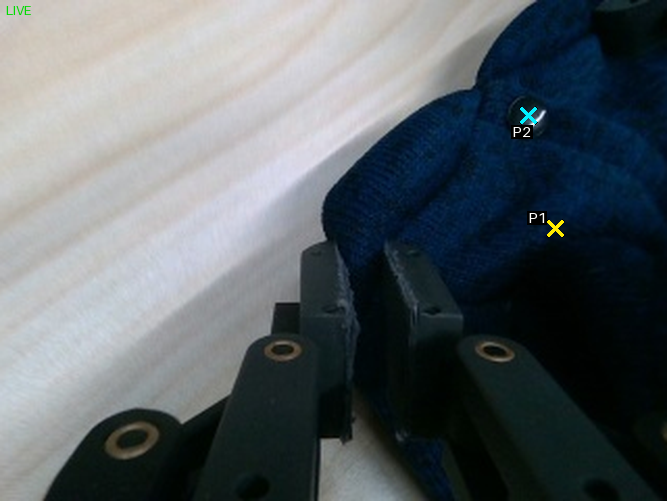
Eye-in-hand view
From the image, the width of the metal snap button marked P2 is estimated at 11 mm.
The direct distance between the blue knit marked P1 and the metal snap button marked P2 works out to 36 mm.
